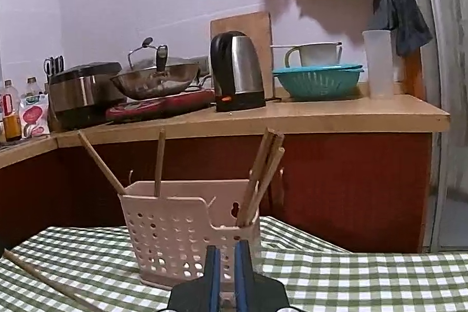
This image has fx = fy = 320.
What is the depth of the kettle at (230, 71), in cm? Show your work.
Actual size ≈ 13.8 cm
Opposite edges: (212, 74), (260, 67)
Apparent size = √((260 - 212)² + (74 - 67)²) = 49 px
Depth = focal length · actual size / apparent size = 320 · 13.8 / 49 = 90.1 cm
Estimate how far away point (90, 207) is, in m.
1.013
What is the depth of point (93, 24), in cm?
145.6
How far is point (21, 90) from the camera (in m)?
1.189
